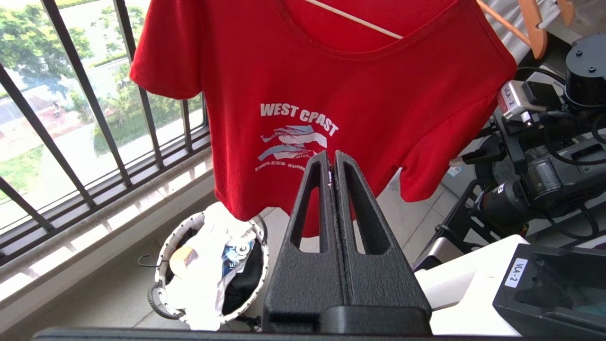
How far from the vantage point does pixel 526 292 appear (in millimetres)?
295

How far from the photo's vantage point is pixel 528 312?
26.7 centimetres

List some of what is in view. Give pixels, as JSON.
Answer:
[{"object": "shirt", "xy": [332, 158]}, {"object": "laundry basket", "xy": [163, 251]}]

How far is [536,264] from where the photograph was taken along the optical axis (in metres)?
0.318

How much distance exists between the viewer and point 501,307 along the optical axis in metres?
0.286

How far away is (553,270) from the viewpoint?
0.315 meters

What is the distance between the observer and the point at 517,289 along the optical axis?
0.976 feet

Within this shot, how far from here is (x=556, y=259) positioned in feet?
1.022
